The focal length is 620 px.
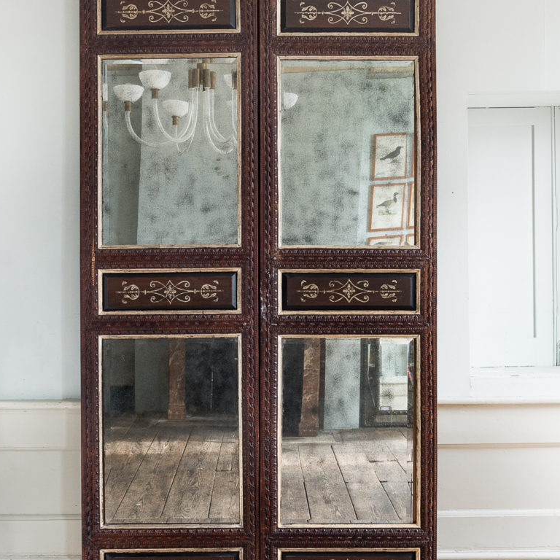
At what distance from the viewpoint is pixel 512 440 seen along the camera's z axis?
2269mm

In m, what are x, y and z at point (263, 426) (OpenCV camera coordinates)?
(-0.06, 0.50, 2.13)

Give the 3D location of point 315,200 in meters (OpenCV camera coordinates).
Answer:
(0.12, -0.27, 2.14)

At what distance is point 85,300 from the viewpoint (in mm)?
2109

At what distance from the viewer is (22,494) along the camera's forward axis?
2195 millimetres

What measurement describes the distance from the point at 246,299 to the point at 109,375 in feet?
1.78

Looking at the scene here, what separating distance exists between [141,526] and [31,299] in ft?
2.92

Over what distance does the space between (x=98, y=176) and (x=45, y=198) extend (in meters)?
0.25

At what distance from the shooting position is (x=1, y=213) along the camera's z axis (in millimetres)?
2183

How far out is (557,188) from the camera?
2.55m

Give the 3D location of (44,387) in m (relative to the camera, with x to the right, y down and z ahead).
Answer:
(-0.85, 0.39, 2.21)

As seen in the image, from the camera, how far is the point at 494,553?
2.27 meters

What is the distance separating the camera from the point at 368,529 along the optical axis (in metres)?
2.17

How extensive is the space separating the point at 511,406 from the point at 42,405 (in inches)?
66.3

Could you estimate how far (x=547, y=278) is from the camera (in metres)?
2.55

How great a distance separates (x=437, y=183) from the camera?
2229 millimetres

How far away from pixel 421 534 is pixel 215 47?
6.01 feet

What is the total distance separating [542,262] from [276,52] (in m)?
1.36
